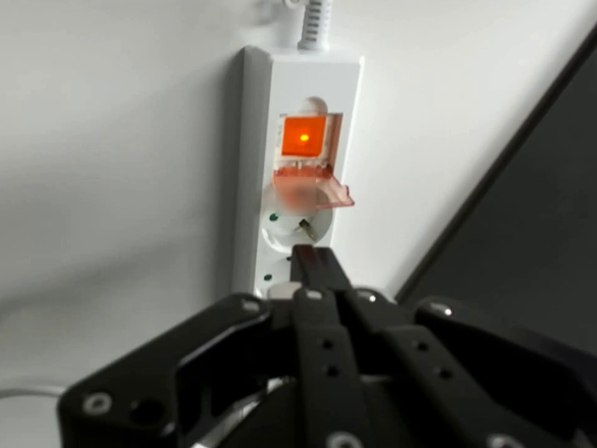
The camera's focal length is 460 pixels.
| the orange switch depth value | 23.5 cm. |
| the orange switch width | 2.1 cm. |
